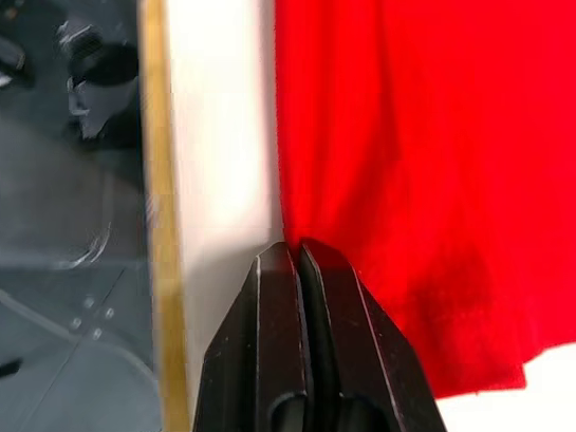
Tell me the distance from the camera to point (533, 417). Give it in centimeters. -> Point (533, 417) appears at a camera distance of 9.9 cm.
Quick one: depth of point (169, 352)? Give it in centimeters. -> The distance between the camera and point (169, 352) comes out to 9.1 cm.
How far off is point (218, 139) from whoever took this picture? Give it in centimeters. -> Seen from the camera, point (218, 139) lies at a depth of 10.4 cm.
